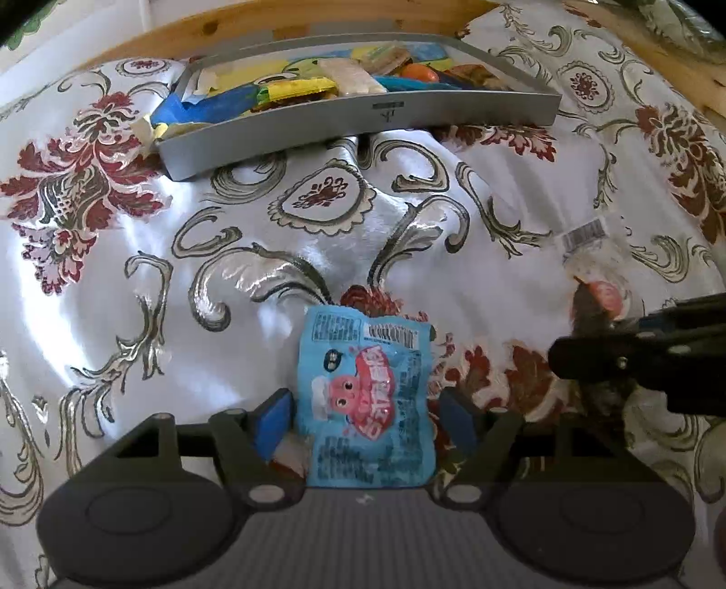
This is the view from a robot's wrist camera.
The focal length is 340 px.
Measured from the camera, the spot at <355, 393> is 13.9 cm away.
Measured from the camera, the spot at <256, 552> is 4.2 cm away.
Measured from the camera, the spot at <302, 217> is 17.3 cm away.
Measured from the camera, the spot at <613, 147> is 24.7 cm away.
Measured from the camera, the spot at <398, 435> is 13.2 cm away.
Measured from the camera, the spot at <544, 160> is 21.5 cm away.
